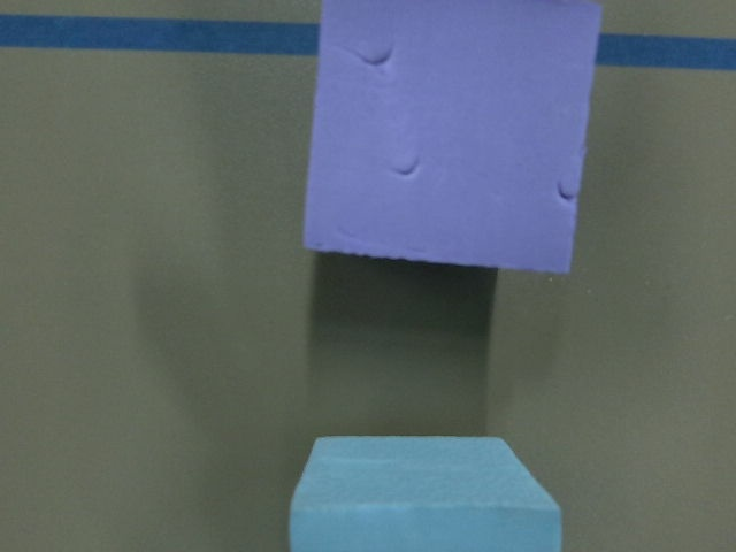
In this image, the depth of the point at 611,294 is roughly 18.1 centimetres.
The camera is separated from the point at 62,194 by 17.5 centimetres.
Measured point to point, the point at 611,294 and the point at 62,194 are 18.6 centimetres apart.
